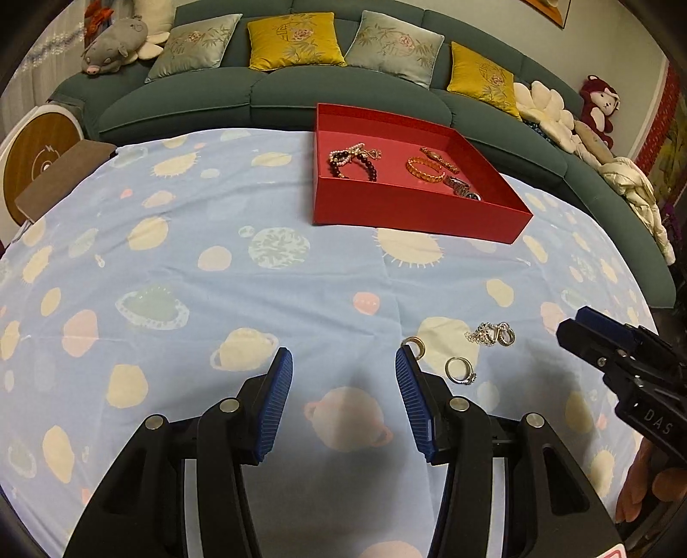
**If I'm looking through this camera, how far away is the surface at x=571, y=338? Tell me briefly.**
11.3cm, roughly.

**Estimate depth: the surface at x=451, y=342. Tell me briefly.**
About 18.6cm from the camera.

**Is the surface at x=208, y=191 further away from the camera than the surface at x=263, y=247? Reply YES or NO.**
YES

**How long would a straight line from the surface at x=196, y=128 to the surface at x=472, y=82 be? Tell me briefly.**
About 123.4cm.

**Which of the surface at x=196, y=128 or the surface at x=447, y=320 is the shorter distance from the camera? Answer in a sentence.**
That's the surface at x=447, y=320.

